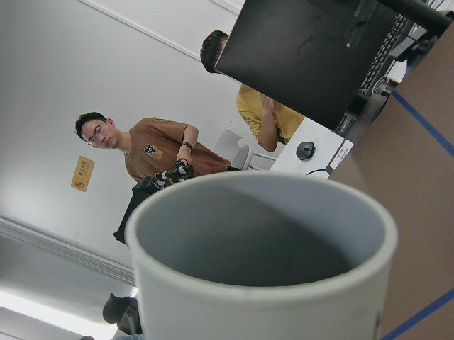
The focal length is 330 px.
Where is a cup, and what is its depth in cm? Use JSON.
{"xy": [262, 291], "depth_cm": 7.4}
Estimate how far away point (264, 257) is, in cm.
15.1
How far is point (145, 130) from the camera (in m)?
2.038
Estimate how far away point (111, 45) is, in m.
2.507
